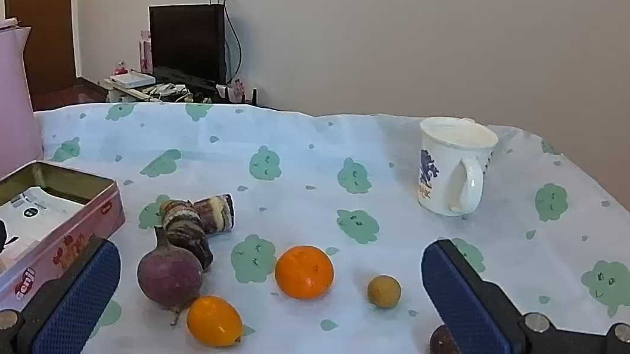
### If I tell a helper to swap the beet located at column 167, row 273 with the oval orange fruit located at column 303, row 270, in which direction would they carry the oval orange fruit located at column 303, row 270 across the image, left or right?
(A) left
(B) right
A

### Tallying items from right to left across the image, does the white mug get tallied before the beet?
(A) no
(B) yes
B

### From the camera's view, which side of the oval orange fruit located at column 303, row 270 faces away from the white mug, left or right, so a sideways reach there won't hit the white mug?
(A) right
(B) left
B

